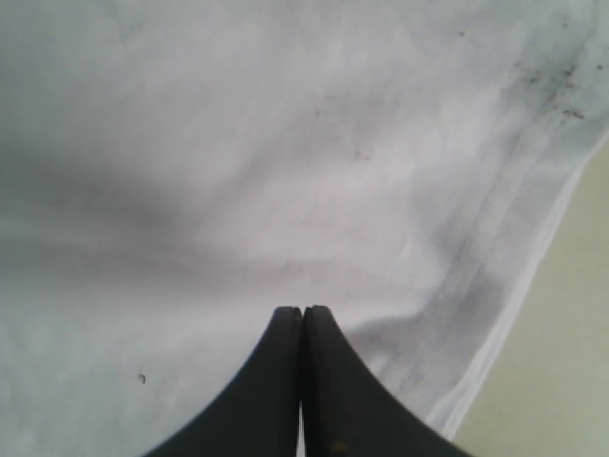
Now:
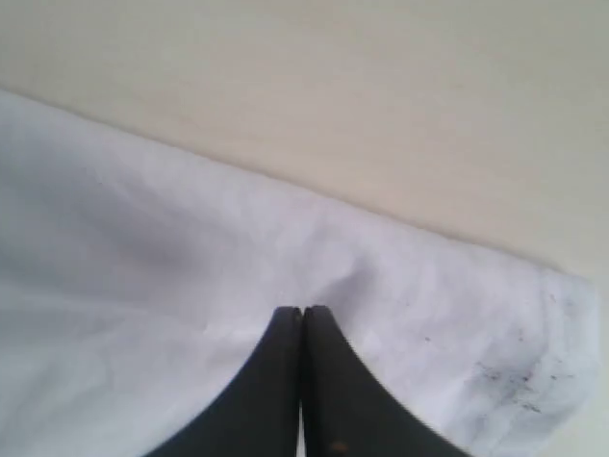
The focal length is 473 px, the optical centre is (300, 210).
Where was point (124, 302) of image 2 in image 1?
[124, 317]
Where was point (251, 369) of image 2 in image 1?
on the gripper
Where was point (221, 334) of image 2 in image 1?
[211, 352]
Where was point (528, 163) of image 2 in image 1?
[529, 201]
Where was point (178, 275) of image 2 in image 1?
[172, 295]
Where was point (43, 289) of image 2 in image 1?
[53, 300]
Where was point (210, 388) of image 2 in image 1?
[200, 400]
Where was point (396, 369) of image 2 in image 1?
hidden
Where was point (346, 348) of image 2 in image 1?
on the gripper
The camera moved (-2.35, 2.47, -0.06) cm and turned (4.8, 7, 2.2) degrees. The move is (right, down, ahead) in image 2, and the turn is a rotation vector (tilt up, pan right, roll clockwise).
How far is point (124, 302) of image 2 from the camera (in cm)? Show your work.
Same point in image 1: (124, 317)
Lens distortion: small
Without the rotation = (124, 317) rotated by (-4.8, -7, -2.2) degrees = (55, 375)
Parallax in y = 375 − 302 = 73 px
Pixels from centre = 375 − 210 = 165 px
Depth = (focal length × move down − pixels from centre × move ahead) / parallax = (473 × 2.47 − 165 × (-0.06)) / 73 = (1168.31 − (-9.9)) / 73 = 1178.21 / 73 = 16.1 cm
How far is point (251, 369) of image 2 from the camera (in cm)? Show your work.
Same point in image 1: it moves with the camera, so can't triangulate
Depth by eye ≈ 8.6 cm
